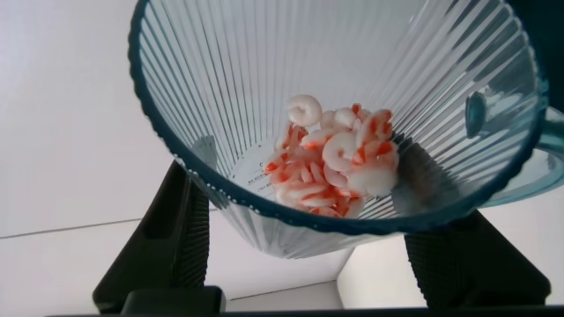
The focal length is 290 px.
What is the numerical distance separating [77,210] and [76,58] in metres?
0.194

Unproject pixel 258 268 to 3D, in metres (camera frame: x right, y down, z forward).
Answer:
(-0.036, 0.227, 0.581)

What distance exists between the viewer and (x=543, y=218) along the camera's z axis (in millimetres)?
221

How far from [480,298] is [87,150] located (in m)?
0.313

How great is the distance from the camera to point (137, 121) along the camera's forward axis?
0.263 metres

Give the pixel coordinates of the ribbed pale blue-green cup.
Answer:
(220, 106)

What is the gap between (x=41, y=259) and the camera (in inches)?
14.64

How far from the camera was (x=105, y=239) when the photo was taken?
0.372 m

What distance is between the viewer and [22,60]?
210mm

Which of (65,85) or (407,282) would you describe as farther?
(407,282)

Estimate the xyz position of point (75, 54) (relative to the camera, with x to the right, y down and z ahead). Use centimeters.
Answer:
(-15.2, -7.8, 21.3)

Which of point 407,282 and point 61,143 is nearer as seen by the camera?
point 61,143

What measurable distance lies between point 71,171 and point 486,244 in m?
0.340

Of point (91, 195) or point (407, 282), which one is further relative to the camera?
point (407, 282)

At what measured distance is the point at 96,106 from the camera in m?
0.244

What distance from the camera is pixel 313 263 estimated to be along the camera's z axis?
24.70 inches

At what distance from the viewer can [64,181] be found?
0.295 metres

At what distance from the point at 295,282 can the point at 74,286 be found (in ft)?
1.469
